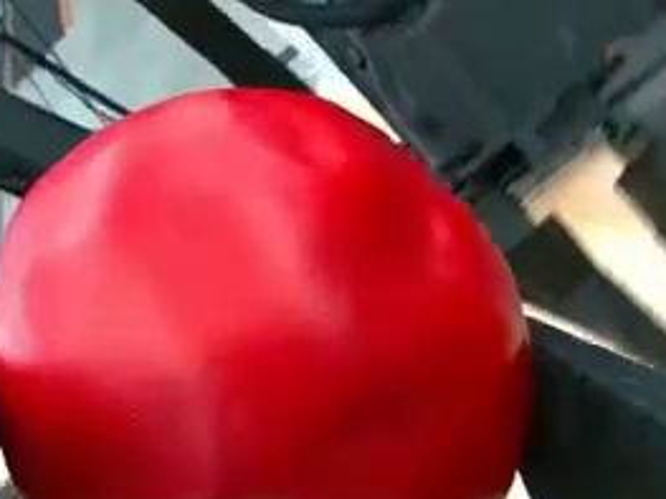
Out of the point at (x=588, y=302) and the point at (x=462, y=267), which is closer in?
point at (x=462, y=267)

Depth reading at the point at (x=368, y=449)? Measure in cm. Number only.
8.3

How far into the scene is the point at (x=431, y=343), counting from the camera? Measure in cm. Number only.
8.5

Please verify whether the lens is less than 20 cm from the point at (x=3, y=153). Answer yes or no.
No

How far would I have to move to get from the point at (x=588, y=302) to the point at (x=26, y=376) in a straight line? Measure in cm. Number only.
17.5

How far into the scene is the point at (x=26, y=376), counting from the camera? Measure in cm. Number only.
8.1

